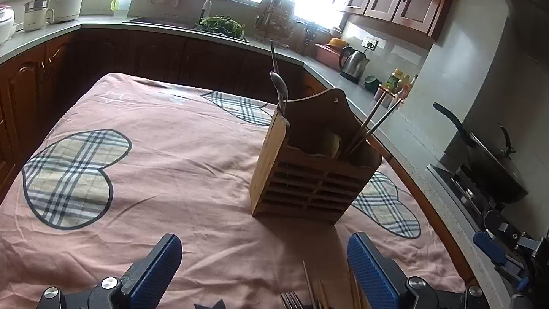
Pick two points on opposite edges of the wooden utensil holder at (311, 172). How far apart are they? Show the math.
Physical size ≈ 19.0 cm
Opposite edges: (307, 219), (332, 87)
Apparent size = √((332 - 307)² + (219 - 87)²) = 134 px
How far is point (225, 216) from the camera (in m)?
0.30
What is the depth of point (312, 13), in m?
1.75
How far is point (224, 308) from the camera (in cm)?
20.4
